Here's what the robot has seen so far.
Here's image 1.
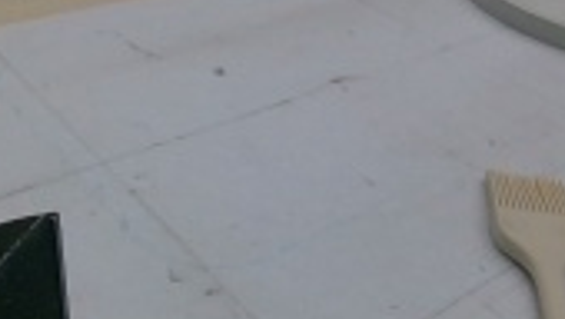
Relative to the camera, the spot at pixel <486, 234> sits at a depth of 0.262 m.
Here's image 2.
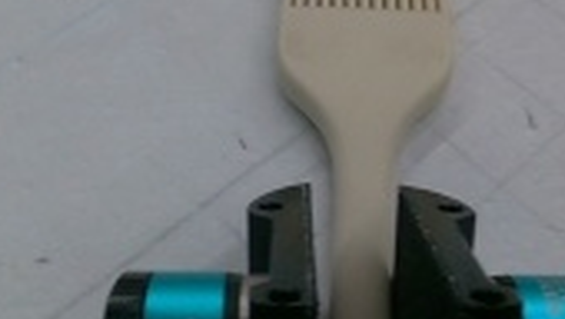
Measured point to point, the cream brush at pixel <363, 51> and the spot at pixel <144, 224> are 0.047 m apart.
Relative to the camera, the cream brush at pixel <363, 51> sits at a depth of 0.123 m.
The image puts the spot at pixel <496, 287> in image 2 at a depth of 0.073 m.
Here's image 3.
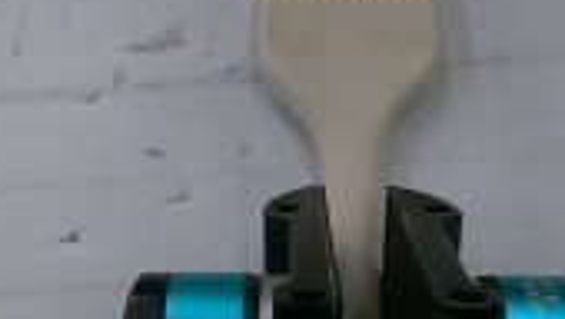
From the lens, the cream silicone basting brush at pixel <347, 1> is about 0.129 m away.
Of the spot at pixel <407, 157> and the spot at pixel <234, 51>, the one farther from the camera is the spot at pixel <234, 51>.
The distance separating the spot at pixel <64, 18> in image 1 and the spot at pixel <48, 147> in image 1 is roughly 0.119 m.
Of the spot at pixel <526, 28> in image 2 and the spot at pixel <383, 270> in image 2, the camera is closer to the spot at pixel <383, 270> in image 2.
